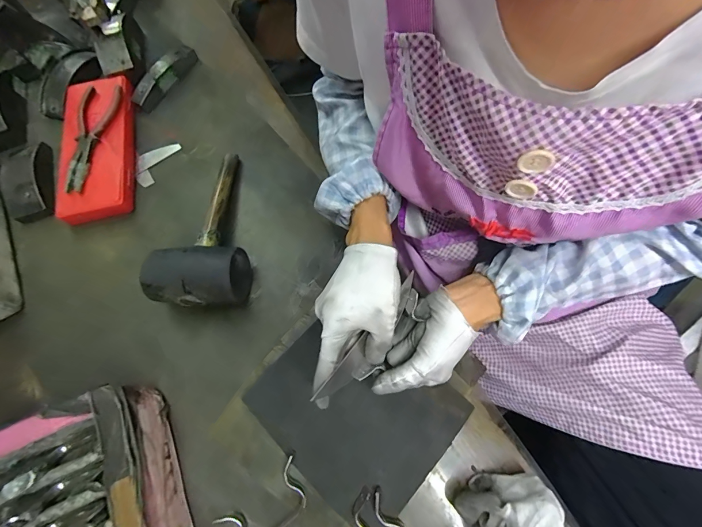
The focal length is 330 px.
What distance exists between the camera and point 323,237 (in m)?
0.466

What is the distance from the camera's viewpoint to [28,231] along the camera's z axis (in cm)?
49.5

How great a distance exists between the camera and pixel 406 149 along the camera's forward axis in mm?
279

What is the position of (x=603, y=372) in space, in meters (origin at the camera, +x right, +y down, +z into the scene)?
(0.275, 0.118, 0.365)

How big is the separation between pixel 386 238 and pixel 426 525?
0.301 m

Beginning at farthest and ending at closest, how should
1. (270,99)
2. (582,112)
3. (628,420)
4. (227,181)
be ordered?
(270,99)
(227,181)
(628,420)
(582,112)

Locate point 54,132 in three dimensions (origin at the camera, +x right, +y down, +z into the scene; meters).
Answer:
(-0.488, -0.216, 0.545)

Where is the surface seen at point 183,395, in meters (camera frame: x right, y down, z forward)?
(-0.201, 0.158, 0.402)

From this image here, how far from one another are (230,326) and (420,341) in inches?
9.69

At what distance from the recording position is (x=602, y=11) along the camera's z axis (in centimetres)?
16.1

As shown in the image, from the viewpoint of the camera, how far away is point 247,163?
0.513 metres

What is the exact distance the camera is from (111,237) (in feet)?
1.636

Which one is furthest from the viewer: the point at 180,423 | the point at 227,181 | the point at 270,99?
the point at 270,99

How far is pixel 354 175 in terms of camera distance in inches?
12.43

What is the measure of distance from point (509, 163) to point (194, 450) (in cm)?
42.1

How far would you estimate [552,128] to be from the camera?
0.183 m

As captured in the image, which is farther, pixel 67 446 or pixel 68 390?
pixel 68 390

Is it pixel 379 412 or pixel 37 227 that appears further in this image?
pixel 37 227

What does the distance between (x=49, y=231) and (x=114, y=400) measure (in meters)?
0.340

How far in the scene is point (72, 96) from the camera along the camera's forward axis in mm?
535

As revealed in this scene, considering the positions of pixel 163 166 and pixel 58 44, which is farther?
pixel 58 44

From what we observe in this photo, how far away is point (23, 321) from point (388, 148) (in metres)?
0.534

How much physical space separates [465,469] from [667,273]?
0.911 ft
